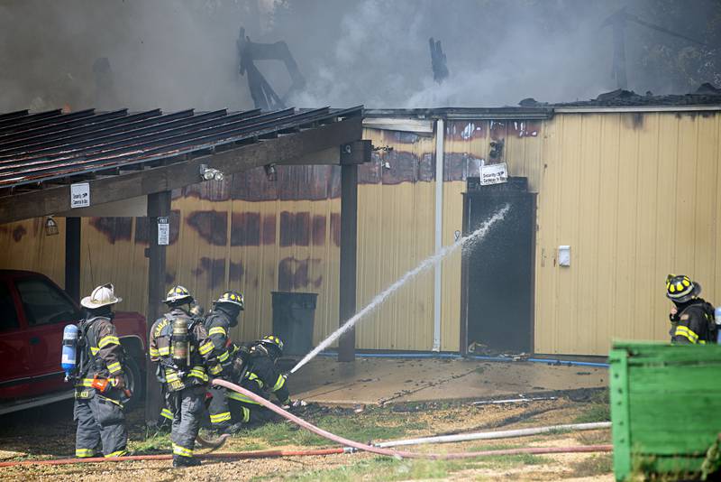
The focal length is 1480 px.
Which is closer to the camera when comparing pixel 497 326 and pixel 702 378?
pixel 702 378

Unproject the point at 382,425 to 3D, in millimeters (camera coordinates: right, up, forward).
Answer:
(250, -2088, 16734)

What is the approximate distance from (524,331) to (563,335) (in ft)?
3.15

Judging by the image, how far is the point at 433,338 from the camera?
2466 centimetres

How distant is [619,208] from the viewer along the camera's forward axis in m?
23.5

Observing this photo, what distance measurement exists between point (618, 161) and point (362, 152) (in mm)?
4260

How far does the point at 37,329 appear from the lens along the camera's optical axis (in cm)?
1720

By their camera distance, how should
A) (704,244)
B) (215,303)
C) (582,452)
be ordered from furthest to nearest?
(704,244), (215,303), (582,452)

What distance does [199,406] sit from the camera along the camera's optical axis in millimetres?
14609

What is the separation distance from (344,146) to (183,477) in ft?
31.0

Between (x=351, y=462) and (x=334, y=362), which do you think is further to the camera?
(x=334, y=362)

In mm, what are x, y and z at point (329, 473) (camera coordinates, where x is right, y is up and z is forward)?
(-273, -2034, 12945)

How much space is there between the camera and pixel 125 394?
588 inches

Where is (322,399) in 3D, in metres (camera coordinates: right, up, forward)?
(-0.49, -2.02, 18.87)

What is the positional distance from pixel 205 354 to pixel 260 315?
11.2 meters

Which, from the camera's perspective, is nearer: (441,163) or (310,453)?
(310,453)

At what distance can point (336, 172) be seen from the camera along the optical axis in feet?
83.9

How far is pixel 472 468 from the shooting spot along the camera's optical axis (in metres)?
12.7

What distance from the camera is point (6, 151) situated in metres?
18.6

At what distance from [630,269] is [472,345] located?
3.01 metres

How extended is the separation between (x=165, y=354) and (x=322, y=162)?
27.1 feet

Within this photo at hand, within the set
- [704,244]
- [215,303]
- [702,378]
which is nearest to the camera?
[702,378]

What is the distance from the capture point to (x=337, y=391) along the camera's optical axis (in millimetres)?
19719
